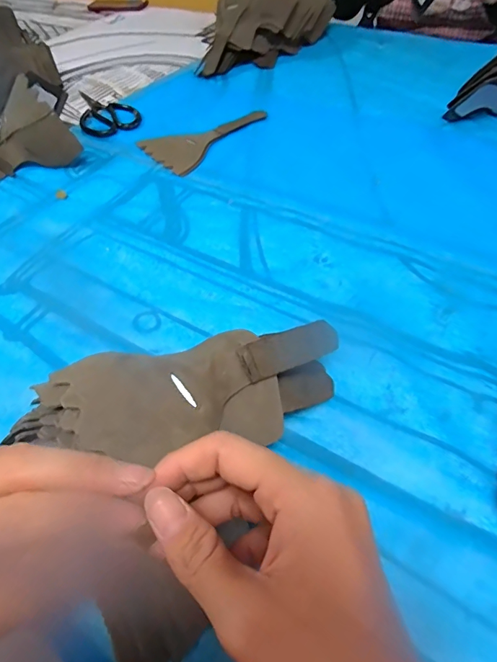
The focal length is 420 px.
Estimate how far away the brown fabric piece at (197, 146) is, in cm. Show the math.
Edges: (137, 146), (266, 112)
Real size ≈ 19.9 cm
Size in pixels = √((266 - 137)² + (146 - 112)²) = 133 px
Depth = focal length · real size / size in pixels = 420 · 19.9 / 133 = 62.8 cm
